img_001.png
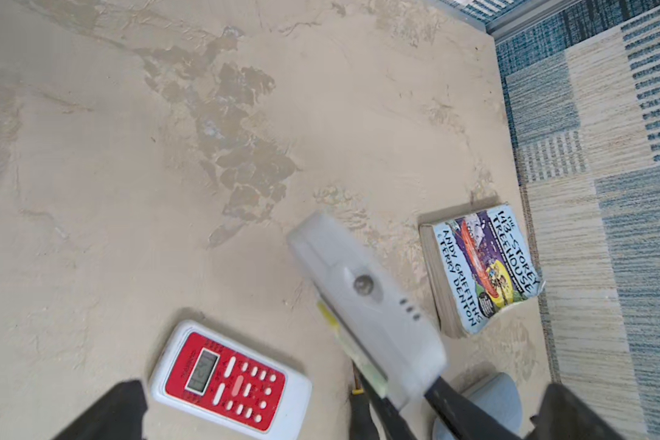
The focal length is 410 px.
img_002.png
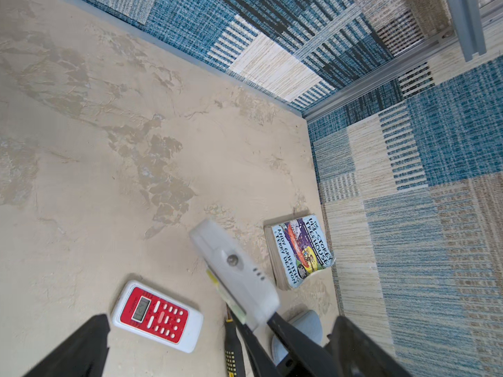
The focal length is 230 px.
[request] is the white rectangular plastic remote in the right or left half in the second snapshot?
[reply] left
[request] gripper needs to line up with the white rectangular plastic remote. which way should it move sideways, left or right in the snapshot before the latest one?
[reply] left
